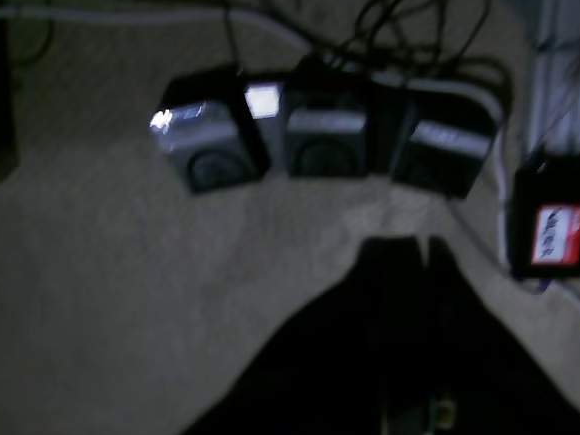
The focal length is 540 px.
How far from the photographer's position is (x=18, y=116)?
2.252 feet

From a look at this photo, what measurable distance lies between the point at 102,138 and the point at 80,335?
343 mm

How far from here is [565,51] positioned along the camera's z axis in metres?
0.476

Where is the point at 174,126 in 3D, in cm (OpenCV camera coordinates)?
(-11.5, -9.2, 61.3)

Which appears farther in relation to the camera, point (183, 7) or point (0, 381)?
point (0, 381)

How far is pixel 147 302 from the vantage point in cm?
81.9

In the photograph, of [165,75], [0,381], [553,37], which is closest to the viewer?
[553,37]

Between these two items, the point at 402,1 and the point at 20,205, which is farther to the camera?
the point at 20,205

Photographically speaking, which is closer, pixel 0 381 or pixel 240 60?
pixel 240 60

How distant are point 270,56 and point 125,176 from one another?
239mm

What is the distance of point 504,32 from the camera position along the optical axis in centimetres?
54.0

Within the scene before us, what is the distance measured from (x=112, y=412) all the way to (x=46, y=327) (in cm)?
19.6

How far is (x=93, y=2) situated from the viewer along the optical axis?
585 millimetres

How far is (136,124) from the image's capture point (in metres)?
0.662

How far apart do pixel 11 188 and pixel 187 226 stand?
211 mm

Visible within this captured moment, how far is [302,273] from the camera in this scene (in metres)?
0.757

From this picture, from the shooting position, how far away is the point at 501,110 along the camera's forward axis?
57.3cm

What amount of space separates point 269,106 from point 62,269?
39.8 centimetres

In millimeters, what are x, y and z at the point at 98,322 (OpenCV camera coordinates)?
(-273, 157, 852)

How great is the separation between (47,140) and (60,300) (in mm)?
255

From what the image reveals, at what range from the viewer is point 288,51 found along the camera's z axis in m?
0.584

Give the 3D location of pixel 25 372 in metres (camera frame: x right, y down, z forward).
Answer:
(-0.411, 0.250, 0.936)

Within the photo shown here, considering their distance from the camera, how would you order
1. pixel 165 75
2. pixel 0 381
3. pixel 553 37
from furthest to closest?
pixel 0 381 > pixel 165 75 > pixel 553 37
